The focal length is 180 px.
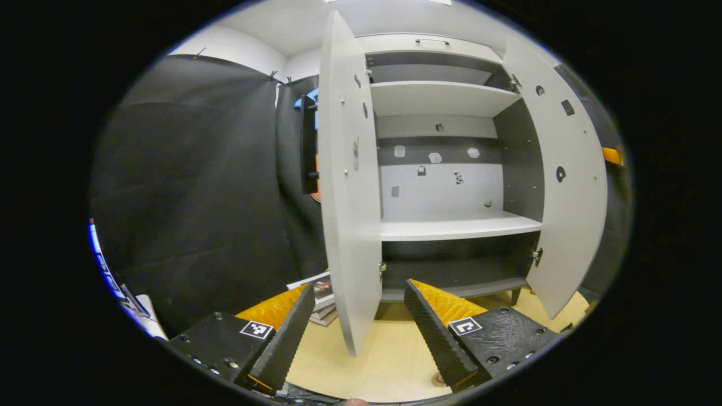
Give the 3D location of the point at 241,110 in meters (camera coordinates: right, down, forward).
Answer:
(-0.624, -0.571, 0.660)

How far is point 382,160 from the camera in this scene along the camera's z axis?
2.095ft

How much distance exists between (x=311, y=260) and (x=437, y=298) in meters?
1.041

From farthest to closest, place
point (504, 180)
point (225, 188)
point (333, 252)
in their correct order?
point (225, 188) > point (504, 180) > point (333, 252)

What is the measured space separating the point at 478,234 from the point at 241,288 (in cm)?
101.2

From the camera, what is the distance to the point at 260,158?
81.9 centimetres

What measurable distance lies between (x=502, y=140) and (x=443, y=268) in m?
0.573

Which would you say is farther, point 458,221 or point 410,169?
point 410,169

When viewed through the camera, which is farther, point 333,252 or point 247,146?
point 247,146

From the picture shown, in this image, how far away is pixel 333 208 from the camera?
6.03 inches

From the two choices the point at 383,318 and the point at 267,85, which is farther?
the point at 267,85

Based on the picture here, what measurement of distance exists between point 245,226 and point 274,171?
376 mm

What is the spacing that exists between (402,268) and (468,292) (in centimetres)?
24.3

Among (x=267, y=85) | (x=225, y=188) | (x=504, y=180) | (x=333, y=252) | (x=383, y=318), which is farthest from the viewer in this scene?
(x=267, y=85)

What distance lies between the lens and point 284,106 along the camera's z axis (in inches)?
35.82

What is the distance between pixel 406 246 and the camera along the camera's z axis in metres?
0.630

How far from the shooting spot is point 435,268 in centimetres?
51.3

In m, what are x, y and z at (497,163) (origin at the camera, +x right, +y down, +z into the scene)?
(0.530, -0.186, 0.530)

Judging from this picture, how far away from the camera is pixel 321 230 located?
3.254ft

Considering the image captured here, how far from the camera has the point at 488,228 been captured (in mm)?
355

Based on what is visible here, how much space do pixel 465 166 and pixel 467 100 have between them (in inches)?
10.82

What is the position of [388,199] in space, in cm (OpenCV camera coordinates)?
(10.7, -2.7, 66.6)

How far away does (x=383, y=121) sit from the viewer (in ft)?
1.993
